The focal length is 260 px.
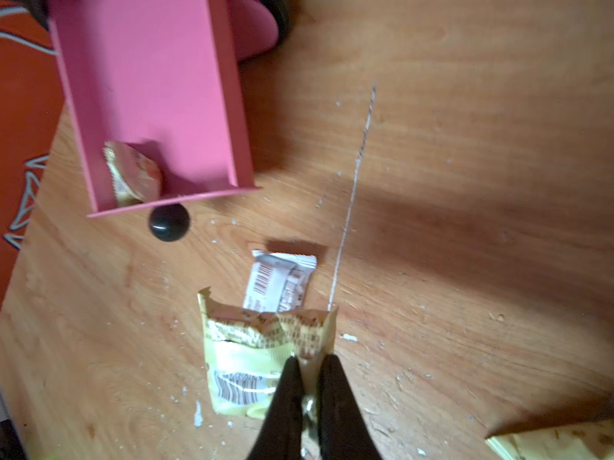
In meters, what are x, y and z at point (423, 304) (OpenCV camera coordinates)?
(0.071, 0.042, 0.157)

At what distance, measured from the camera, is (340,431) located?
62mm

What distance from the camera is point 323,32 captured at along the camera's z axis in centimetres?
21.5

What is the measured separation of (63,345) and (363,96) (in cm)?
46.7

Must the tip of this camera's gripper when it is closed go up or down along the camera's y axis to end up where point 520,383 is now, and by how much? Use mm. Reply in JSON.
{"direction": "down", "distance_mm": 25}

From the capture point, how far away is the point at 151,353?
0.883ft

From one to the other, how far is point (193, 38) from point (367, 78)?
0.442 ft

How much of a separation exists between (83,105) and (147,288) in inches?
6.83

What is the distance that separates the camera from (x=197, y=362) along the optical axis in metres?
0.239

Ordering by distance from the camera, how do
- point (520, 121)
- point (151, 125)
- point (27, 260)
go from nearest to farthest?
point (520, 121) < point (151, 125) < point (27, 260)

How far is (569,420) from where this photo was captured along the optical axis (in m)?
0.122

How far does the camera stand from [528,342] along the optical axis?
13.2 centimetres

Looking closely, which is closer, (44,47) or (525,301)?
(525,301)

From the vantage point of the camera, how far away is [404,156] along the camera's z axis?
0.173 meters

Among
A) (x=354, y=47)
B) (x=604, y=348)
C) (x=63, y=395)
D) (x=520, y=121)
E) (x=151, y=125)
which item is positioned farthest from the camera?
(x=63, y=395)

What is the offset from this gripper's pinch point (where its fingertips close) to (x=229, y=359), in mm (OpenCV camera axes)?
(-34, 0, 9)

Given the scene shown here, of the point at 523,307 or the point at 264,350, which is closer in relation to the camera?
the point at 264,350

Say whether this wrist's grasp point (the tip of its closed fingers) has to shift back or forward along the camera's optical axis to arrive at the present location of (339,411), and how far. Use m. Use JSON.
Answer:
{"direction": "back", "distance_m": 0.028}

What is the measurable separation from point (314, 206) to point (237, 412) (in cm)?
13.2

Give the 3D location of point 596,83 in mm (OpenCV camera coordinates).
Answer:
(152, -72, 130)

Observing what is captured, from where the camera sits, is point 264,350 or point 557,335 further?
point 557,335

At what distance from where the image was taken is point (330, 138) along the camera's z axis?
0.200 metres

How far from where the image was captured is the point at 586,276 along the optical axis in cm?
12.4

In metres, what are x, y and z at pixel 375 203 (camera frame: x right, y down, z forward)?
(0.048, -0.017, 0.178)

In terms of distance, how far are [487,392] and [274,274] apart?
5.59 inches

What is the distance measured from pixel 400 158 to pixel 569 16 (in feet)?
0.367

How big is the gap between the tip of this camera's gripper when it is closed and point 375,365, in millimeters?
87
